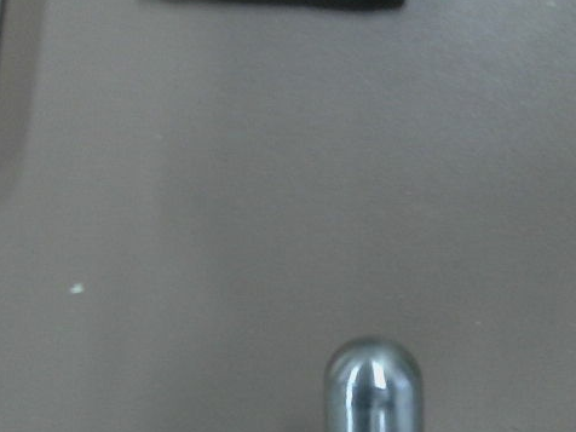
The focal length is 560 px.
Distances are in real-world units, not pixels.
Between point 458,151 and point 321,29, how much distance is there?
3.21 inches

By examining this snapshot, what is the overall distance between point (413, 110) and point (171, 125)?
11.0cm

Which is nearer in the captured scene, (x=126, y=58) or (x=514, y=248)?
(x=514, y=248)

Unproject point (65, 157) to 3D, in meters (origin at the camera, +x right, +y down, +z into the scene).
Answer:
(-0.103, -0.027, 0.270)

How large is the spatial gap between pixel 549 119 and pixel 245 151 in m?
0.134

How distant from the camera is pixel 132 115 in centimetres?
26.6

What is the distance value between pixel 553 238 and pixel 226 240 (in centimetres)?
14.3

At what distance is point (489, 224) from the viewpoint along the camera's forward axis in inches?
9.35

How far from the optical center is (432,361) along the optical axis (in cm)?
23.8

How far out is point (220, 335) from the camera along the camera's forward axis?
0.834 ft

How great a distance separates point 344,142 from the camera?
0.818 feet

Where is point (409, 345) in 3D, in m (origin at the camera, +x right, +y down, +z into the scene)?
(0.053, 0.057, 0.240)

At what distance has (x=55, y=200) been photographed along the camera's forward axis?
0.270 meters

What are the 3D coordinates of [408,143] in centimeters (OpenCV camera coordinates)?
(5.3, -3.2, 24.5)

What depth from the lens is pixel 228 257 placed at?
256mm

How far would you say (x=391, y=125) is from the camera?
9.70 inches

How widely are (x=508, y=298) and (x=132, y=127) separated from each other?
18.6 centimetres

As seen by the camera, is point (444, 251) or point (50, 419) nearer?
point (444, 251)

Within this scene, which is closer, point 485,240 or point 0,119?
point 485,240

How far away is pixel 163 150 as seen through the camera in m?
0.263

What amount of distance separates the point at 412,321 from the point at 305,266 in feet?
0.173
